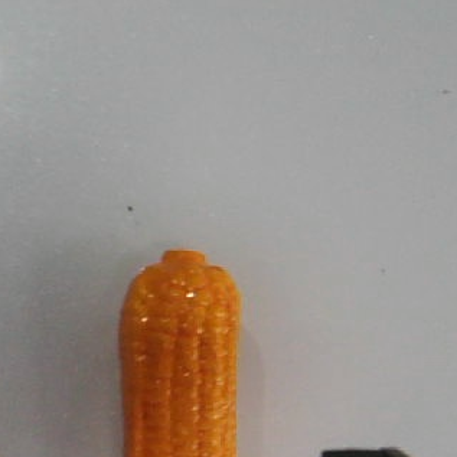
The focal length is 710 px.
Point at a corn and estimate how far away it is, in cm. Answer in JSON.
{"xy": [180, 313], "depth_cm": 25.6}
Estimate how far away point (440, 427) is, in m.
0.289
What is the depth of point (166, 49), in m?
0.319
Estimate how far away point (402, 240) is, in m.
0.301
